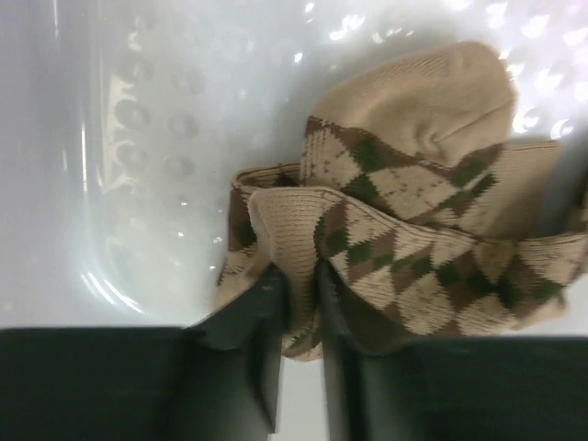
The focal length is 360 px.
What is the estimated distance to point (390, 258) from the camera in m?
0.158

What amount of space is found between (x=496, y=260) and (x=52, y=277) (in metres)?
0.221

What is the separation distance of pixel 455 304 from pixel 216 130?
0.132m

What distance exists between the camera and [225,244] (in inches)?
7.03

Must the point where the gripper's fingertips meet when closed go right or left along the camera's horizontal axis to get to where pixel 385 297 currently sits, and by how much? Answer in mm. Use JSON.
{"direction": "right", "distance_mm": 38}

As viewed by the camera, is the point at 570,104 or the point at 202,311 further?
the point at 202,311

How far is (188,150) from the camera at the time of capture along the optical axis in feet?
0.505

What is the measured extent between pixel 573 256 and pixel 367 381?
142 mm

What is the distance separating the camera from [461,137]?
142 mm

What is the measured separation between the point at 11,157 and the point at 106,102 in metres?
0.051

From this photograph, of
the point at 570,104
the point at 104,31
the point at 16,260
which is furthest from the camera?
the point at 16,260

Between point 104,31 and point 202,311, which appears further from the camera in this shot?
point 202,311

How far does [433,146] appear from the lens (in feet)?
0.468

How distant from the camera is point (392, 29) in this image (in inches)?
5.27

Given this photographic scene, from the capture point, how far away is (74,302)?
19.4 centimetres

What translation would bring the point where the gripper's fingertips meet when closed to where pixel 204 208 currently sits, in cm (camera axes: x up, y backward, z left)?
(2.5, -1.9, 4.5)

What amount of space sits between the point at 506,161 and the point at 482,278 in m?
0.055

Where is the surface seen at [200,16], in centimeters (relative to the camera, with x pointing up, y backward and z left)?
(7.4, -12.9, 3.5)

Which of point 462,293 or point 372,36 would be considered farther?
point 462,293

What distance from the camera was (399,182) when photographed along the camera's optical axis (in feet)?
0.485

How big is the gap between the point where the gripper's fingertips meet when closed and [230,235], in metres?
0.034

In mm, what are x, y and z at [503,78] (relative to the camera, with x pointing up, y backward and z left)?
(54, -136, -78)

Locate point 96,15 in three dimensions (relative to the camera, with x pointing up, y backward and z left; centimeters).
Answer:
(7.3, -12.7, 7.2)

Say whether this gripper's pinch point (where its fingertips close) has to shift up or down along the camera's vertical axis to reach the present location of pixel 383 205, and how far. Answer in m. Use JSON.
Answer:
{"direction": "up", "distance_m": 0.026}

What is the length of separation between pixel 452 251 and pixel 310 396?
14.8 centimetres

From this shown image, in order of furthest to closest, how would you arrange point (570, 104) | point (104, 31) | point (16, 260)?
point (16, 260) > point (570, 104) > point (104, 31)

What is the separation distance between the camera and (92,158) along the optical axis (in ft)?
0.501
